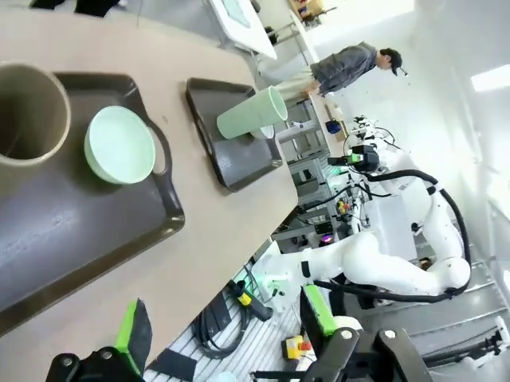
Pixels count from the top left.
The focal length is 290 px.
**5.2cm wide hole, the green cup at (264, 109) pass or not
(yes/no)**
No

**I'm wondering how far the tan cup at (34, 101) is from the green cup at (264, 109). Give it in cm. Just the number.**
49.9

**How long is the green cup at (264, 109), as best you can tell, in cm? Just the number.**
17.8

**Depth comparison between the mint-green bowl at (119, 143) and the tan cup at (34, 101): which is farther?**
mint-green bowl

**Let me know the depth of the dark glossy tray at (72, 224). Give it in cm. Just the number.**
32.3

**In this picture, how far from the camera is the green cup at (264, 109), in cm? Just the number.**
62.4

